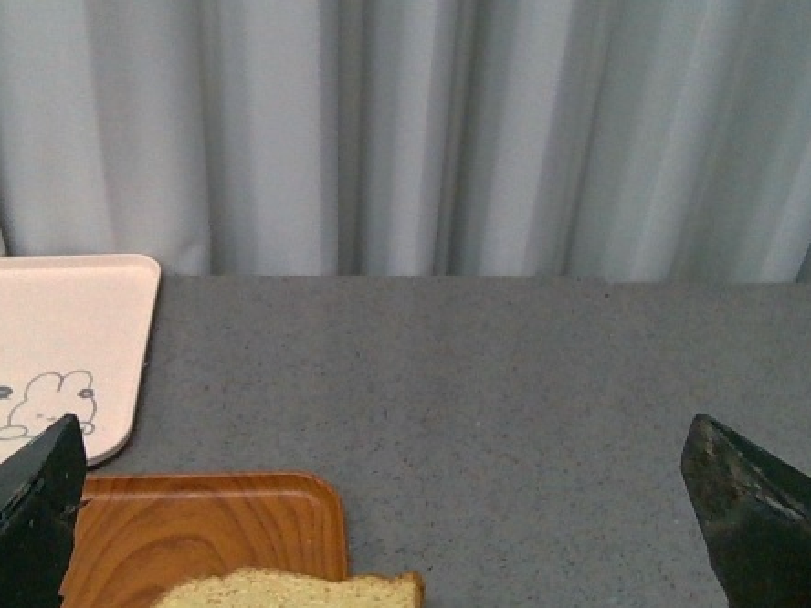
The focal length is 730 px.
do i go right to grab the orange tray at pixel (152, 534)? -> Nope.
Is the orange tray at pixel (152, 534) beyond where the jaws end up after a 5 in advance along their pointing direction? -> Yep.
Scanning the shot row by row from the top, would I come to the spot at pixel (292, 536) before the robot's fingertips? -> Nope.
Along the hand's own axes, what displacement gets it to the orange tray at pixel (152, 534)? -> Left by 4.0 in; down by 11.1 in; forward by 8.6 in.
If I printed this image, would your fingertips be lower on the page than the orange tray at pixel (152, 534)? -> Nope.
